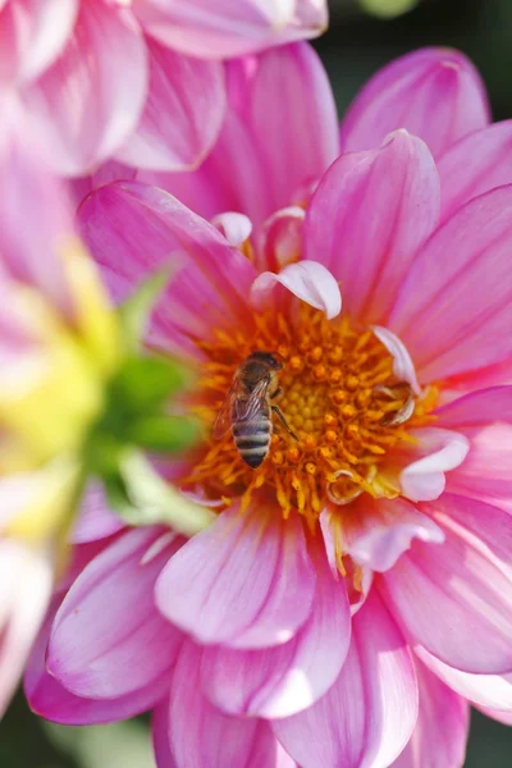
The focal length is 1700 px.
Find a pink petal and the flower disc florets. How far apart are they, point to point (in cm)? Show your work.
Pink petal: at (374, 220), depth ≈ 18.3 cm
Flower disc florets: at (315, 410), depth ≈ 20.1 cm
Gap in the image plane ≈ 2.1 cm
Depth gap = 20.1 - 18.3 = 1.8 cm
Total distance = √(gap in the image plane² + depth gap²) = √(2.1² + 1.8²) = 2.8 cm
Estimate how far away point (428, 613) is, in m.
0.180
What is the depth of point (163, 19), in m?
0.171
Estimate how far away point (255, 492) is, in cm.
19.4
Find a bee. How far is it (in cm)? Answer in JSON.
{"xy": [252, 407], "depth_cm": 18.3}
